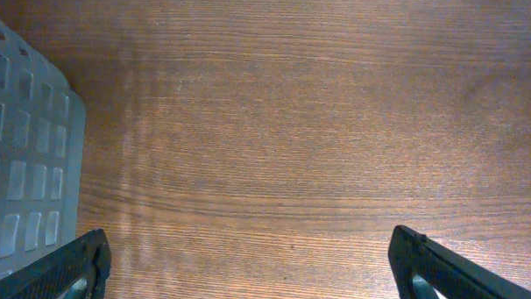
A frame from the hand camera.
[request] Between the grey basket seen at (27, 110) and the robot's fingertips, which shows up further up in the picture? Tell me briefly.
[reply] The grey basket seen at (27, 110) is further up in the picture.
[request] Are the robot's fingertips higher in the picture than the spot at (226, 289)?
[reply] Yes.
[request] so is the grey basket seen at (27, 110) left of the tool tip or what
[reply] yes
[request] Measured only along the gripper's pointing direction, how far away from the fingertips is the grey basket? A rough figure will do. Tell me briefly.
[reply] 134 millimetres more.
